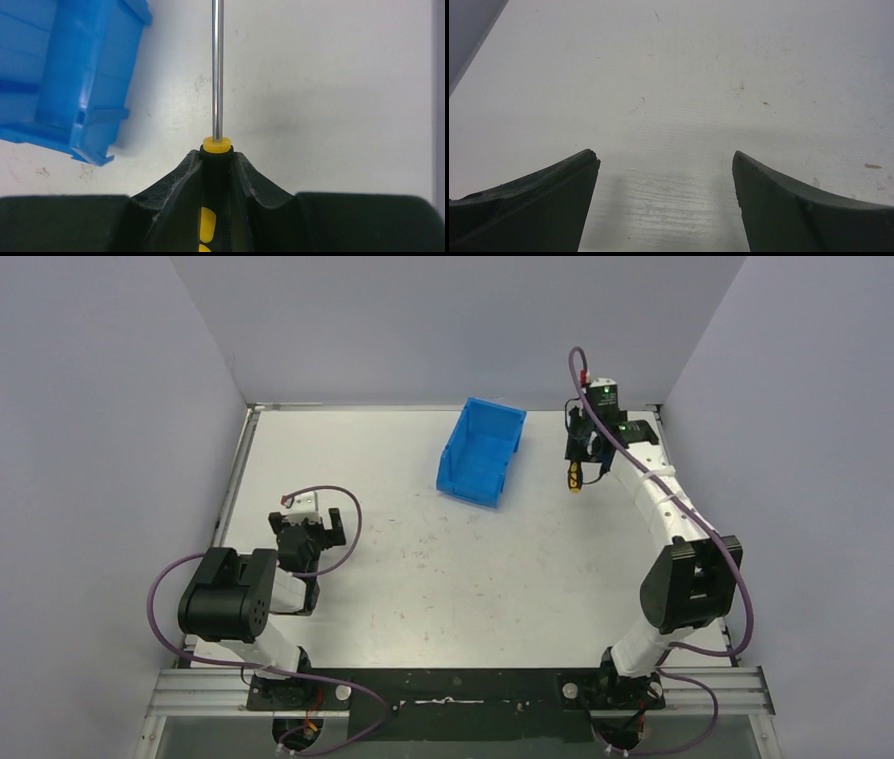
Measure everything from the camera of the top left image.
Query: Camera distance of the thin metal shaft at (216, 68) in cm?
Result: 12.9 cm.
Query: The black-and-yellow handle at (216, 173) closer than 20 cm to the lens?
Result: Yes.
Query: Check whether the distance from the camera to the spot at pixel (83, 158) exceeds 62 cm.
Result: No.
Query: From the spot at pixel (374, 141), how far is the spot at pixel (83, 158) in cm?
Result: 40.3 cm.
Query: Does the spot at pixel (38, 164) lie farther from the camera than the spot at pixel (250, 187)?
Result: Yes.
Query: What's the camera depth reading for the spot at pixel (374, 141) in cm?
Result: 33.3 cm.
Query: Give me the depth of the spot at pixel (127, 149). [cm]
Result: 34.0 cm.
